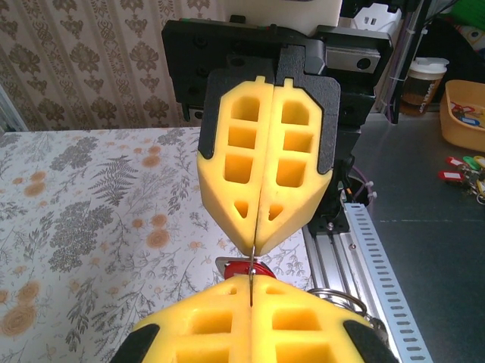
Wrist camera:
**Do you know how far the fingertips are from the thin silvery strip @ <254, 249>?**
0.014 metres

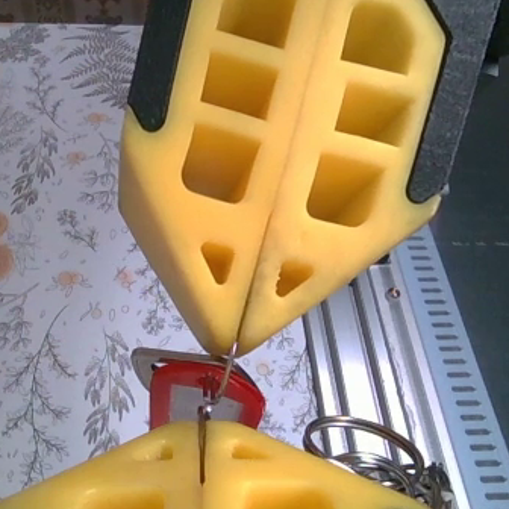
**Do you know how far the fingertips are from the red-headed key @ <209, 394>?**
0.010 metres

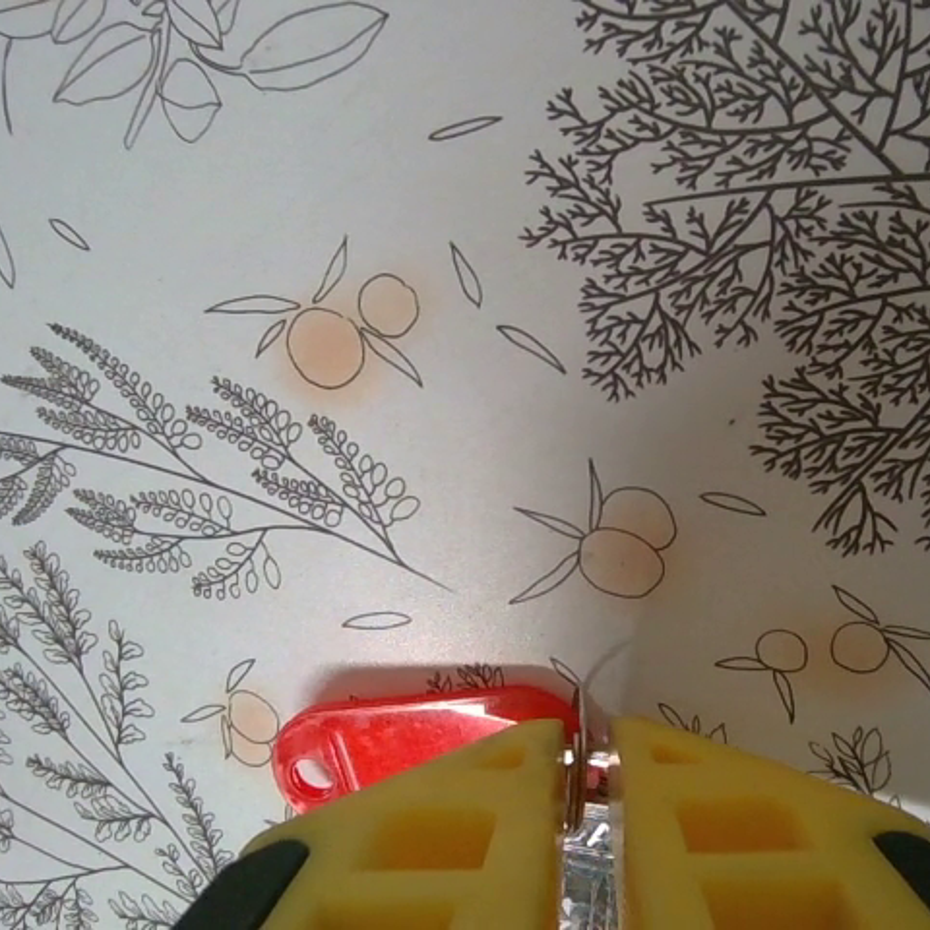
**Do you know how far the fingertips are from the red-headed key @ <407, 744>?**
0.030 metres

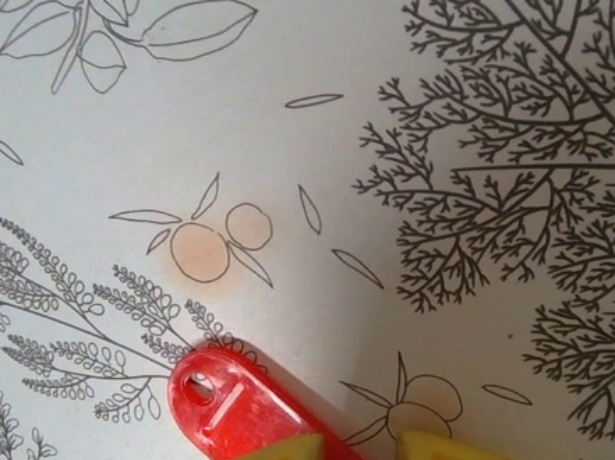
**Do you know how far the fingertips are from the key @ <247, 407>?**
0.023 metres

